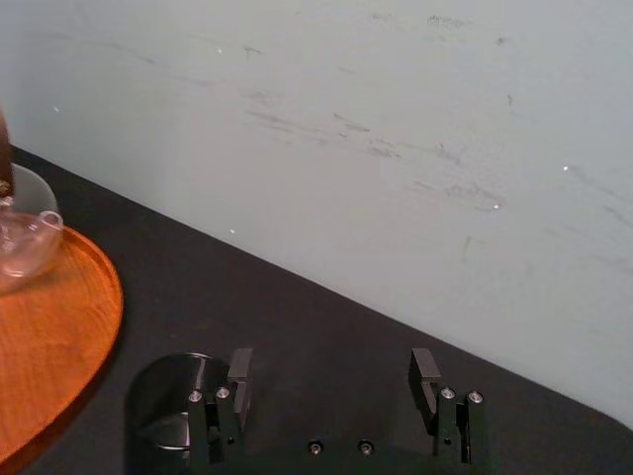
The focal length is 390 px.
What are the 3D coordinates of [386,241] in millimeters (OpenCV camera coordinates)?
(71, -2, 411)

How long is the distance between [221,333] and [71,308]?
126 mm

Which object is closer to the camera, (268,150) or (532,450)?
(532,450)

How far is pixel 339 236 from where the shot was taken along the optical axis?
0.430 metres

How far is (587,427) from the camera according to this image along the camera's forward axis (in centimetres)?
35.6

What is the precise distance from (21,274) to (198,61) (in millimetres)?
268

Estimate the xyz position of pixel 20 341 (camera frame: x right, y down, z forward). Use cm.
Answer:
(-22.1, 7.3, 28.5)

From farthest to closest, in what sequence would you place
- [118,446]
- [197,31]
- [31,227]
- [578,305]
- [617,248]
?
[197,31]
[578,305]
[617,248]
[31,227]
[118,446]

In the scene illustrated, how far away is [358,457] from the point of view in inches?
4.77

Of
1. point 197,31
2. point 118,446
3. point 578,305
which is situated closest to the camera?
point 118,446

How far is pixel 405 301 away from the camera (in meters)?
0.429

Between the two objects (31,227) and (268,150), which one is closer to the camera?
(31,227)

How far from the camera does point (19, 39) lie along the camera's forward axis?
1.633 feet

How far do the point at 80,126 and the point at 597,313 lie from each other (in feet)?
2.086

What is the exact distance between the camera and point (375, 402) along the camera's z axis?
324 mm

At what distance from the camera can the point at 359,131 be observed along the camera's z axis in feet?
1.243

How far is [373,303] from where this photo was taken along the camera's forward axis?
0.445 metres

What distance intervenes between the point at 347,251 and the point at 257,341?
144 millimetres

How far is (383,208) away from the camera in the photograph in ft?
1.309

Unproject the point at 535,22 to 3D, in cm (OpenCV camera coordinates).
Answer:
(16.7, -17.0, 29.7)

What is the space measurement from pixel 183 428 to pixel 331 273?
235mm

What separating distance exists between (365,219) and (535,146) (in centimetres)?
16.8

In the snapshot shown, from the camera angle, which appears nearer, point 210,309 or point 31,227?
point 31,227
